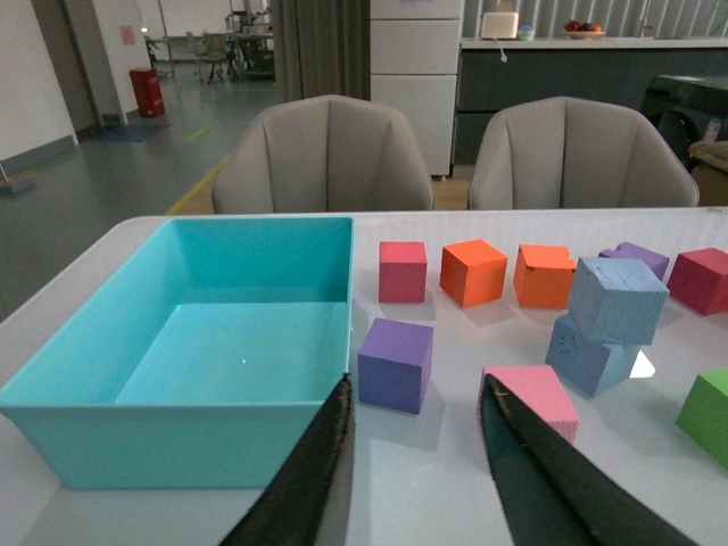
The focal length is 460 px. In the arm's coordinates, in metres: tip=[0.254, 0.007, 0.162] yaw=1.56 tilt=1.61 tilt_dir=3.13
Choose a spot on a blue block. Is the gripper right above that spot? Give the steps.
Blue block: at (618, 298)
Where the gripper would land: below the image
Offset right in the image ≈ 0.215 m
Offset up in the image ≈ 0.255 m
Image right, in the arm's axes = (cos(yaw), sin(yaw)) = (cos(1.56), sin(1.56)) = (0.011, 1.000)
Image up, in the arm's axes = (-sin(yaw), cos(yaw)) = (-1.000, 0.011)
Move = offset right × image right + offset up × image up = 0.215 × (0.011, 1.000) + 0.255 × (-1.000, 0.011) = (-0.253, 0.218) m
New position = tip + move = (0.254, 0.007) + (-0.253, 0.218) = (0.001, 0.225) m
Length of the move = √((-0.253)² + 0.218²) = 0.334 m
Lined up (within 0.02 m)? 0.334 ≥ 0.02, so no
